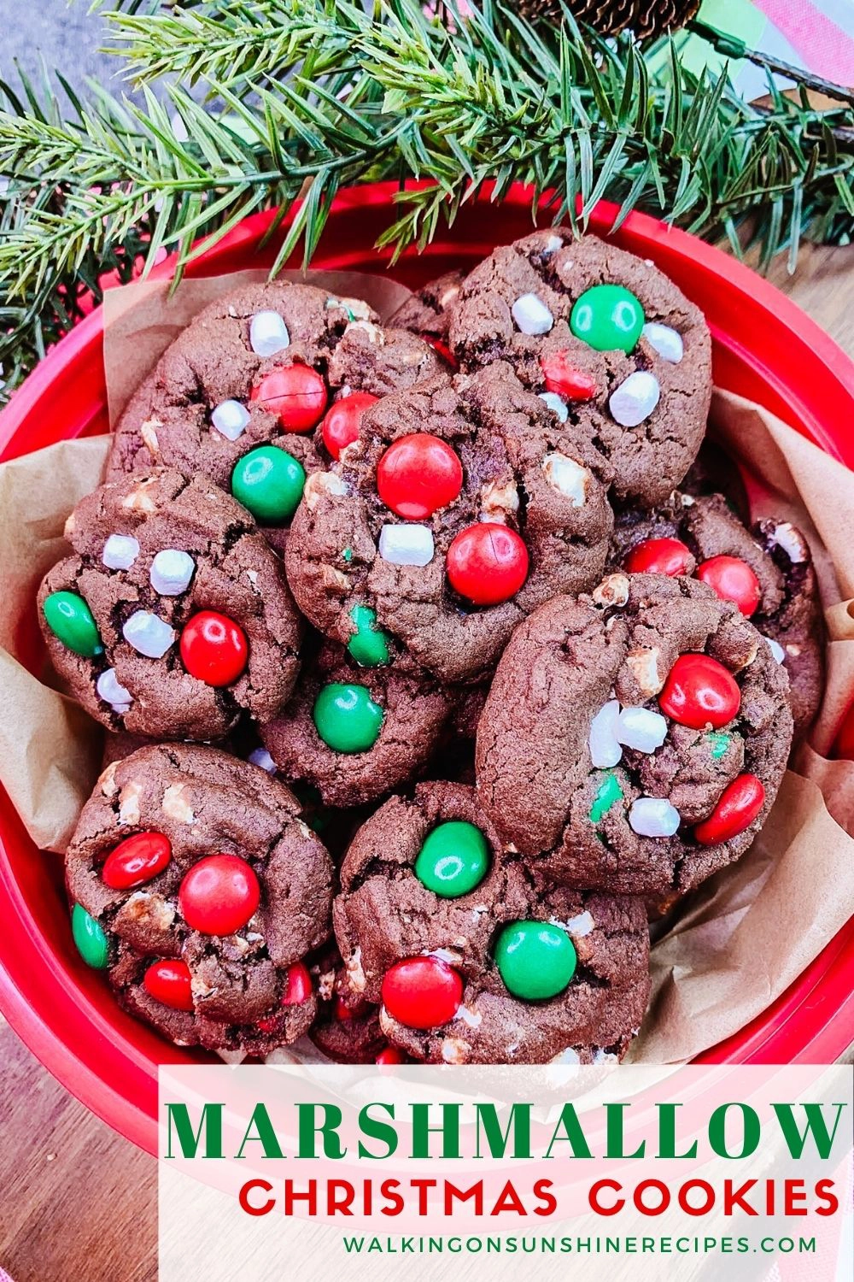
**Question:** Is the camera more than 20 inches away from the green m&m candy near (x=535, y=959)? (yes/no)
**Answer:** no

**Question:** distance camera the chocolate cookie near (x=266, y=392)
Tell me briefly.
**Answer:** The chocolate cookie near (x=266, y=392) sits about 10.1 inches away.

**Question:** Range to the spot at pixel (x=217, y=652)? Tell me briefly.
**Answer:** Somewhere near 9.6 inches.

**Question:** Distance of the red m&m candy near (x=419, y=476) from the lens? Tell me briefly.
**Answer:** Depth: 9.3 inches.

**Question:** distance from camera to the stack of chocolate cookies near (x=423, y=664)? Tell me briefly.
**Answer:** That's 9.5 inches.

